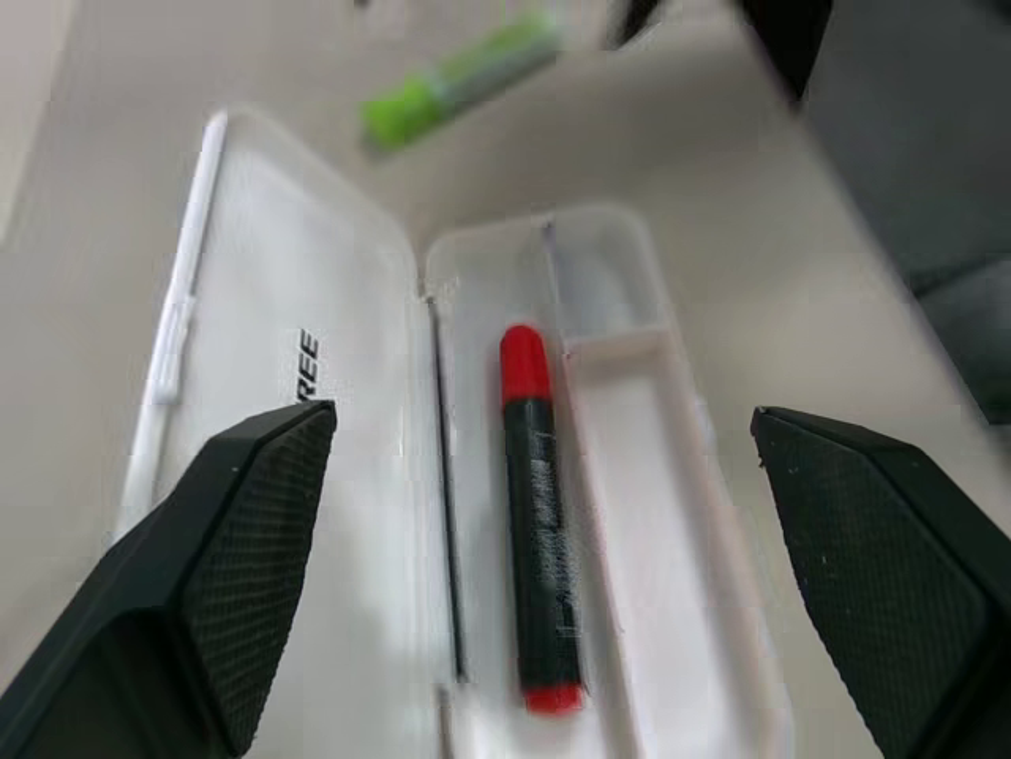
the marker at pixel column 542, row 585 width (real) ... 1.6 centimetres
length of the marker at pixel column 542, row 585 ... 12.4 centimetres
